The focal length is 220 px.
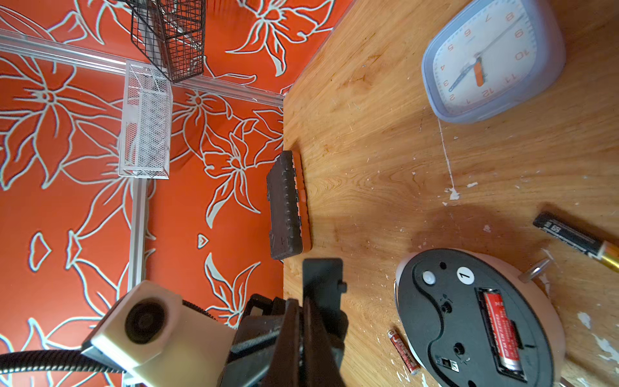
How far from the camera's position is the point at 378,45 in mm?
359

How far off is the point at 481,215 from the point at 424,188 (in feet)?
0.22

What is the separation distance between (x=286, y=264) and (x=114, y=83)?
0.72 meters

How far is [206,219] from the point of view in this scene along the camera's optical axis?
0.70 metres

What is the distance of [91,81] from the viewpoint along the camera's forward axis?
60.8 cm

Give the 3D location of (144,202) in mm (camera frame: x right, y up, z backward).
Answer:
(-449, -37, -614)

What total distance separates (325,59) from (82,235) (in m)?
0.75

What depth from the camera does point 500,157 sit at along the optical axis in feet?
0.68

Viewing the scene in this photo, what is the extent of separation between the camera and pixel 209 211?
0.70 metres

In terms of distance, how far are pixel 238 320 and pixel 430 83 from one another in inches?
30.38

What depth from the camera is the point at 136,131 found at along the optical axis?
1.908 ft

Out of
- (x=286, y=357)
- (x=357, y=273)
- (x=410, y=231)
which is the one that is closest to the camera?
(x=286, y=357)

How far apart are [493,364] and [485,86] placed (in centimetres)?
21.1

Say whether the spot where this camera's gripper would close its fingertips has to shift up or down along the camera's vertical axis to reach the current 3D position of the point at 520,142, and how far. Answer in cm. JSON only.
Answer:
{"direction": "up", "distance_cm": 8.9}

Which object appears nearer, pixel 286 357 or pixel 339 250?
pixel 286 357

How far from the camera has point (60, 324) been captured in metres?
0.52

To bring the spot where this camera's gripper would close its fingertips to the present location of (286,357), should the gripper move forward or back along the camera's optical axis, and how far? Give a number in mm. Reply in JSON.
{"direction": "back", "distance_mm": 30}

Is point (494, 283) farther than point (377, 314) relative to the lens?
No

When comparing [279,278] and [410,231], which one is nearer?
[410,231]

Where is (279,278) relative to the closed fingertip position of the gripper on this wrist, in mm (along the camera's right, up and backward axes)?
(-85, -248, -679)

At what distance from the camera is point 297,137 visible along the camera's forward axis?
0.67 metres

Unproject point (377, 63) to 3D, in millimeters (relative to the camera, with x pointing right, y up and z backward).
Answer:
(124, 195, -361)

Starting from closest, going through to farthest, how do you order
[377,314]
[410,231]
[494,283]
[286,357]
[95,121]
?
[286,357], [494,283], [410,231], [377,314], [95,121]

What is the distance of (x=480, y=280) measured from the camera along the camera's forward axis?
174mm

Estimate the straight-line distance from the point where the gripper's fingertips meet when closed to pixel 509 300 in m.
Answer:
0.16

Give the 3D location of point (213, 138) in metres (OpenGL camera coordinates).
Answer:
(-0.302, 0.157, -0.731)

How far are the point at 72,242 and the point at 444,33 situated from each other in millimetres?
848
